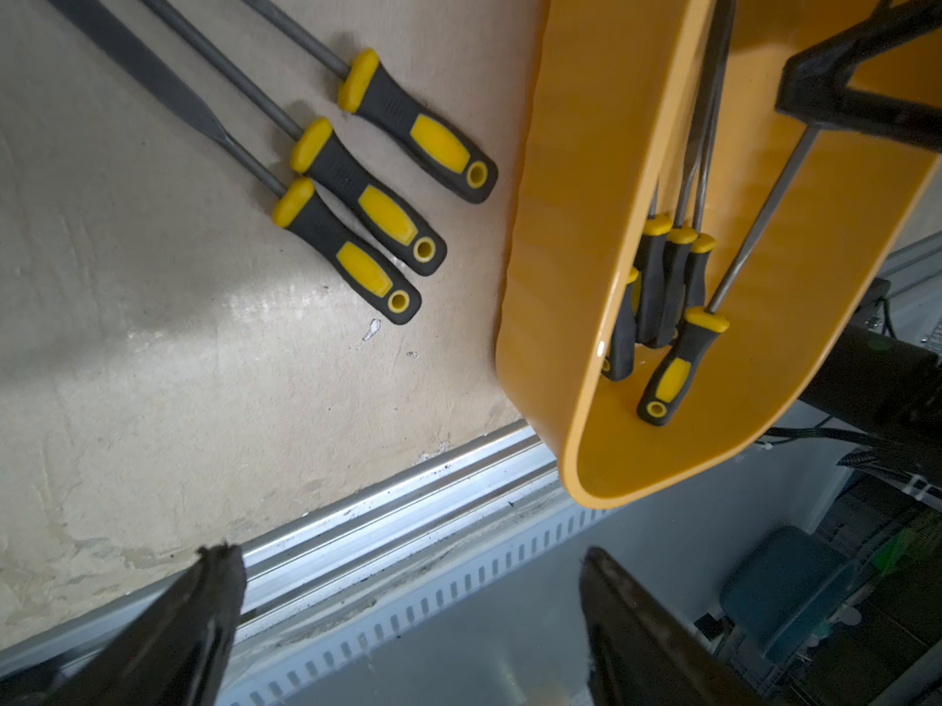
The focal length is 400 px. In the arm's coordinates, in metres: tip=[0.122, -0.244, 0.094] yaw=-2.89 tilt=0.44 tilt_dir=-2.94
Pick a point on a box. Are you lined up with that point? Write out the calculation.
Box: at (585, 182)
Going straight down, the gripper lands at: (327, 383)
Offset right in the image ≈ 0.073 m
Offset up in the image ≈ 0.073 m
Image right, in the arm's axes = (cos(yaw), sin(yaw)) = (cos(-2.89), sin(-2.89)) = (-0.969, -0.249)
Image up, in the arm's axes = (-sin(yaw), cos(yaw)) = (0.249, -0.969)
Move = offset right · image right + offset up · image up = 0.073 · (-0.969, -0.249) + 0.073 · (0.249, -0.969) = (-0.053, -0.089) m
Goal = tip + move = (0.122, -0.244) + (-0.053, -0.089) = (0.069, -0.333) m
Length of the move = √((-0.053)² + (-0.089)²) = 0.104 m
Lined up (within 0.02 m)? 0.104 ≥ 0.02, so no
